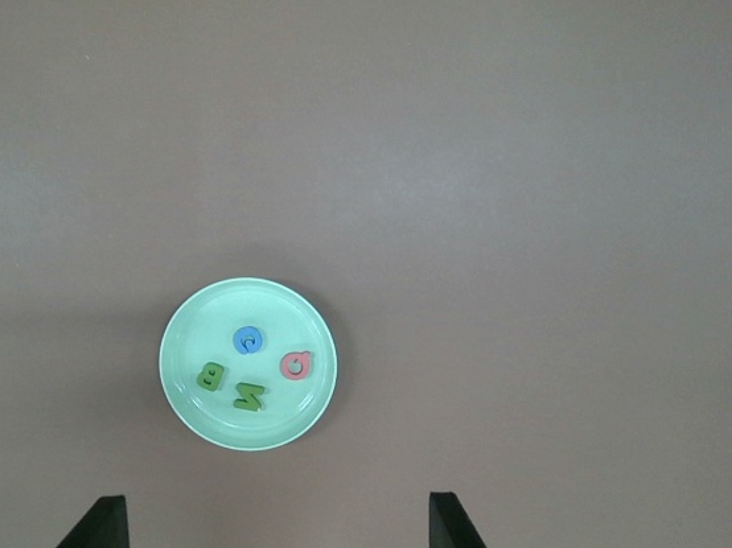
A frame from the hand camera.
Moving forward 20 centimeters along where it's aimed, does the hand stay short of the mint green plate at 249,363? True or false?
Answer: True.
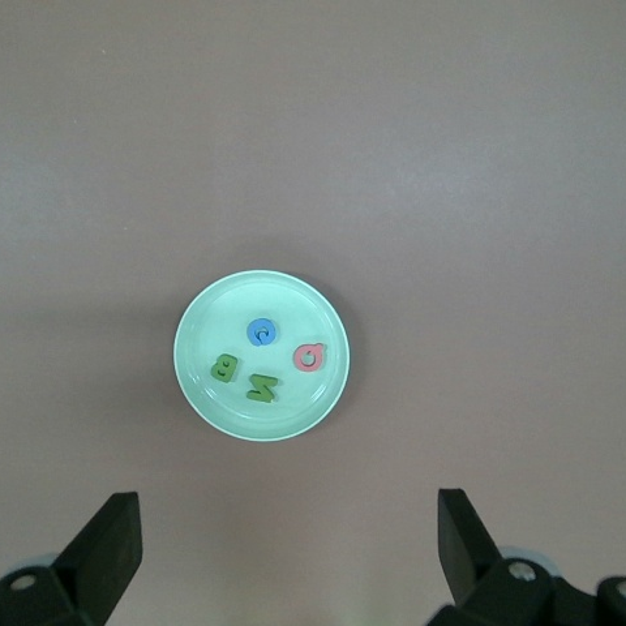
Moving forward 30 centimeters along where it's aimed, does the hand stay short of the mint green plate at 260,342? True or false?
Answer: True.
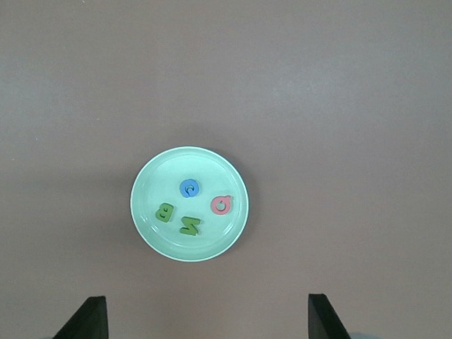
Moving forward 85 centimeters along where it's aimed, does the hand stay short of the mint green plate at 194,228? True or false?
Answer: False.
